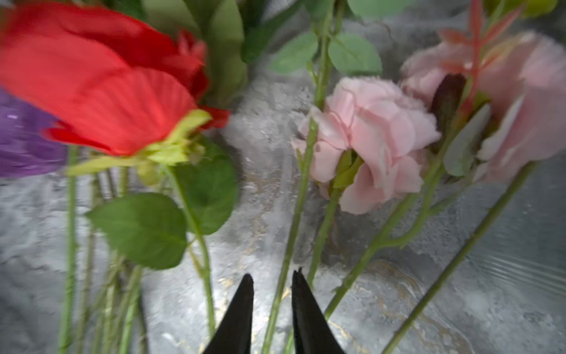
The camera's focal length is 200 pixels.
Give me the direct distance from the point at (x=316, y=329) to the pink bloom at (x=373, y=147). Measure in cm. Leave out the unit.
7.4
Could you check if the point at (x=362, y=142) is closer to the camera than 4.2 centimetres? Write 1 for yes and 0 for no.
0
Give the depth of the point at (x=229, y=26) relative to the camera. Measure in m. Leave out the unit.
0.118
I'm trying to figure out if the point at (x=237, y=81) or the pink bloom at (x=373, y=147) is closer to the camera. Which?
pink bloom at (x=373, y=147)
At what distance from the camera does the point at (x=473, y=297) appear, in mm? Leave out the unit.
119
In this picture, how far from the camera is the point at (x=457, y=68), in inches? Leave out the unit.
3.5
